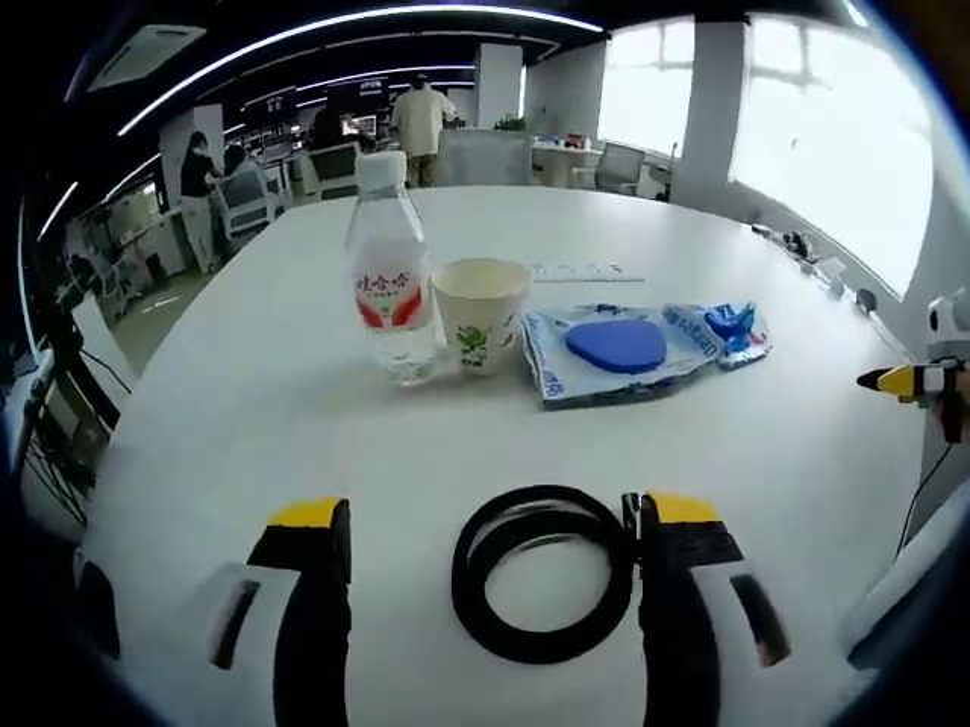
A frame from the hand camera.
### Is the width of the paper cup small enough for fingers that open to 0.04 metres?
No

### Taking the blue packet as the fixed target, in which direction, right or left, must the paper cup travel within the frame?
Right

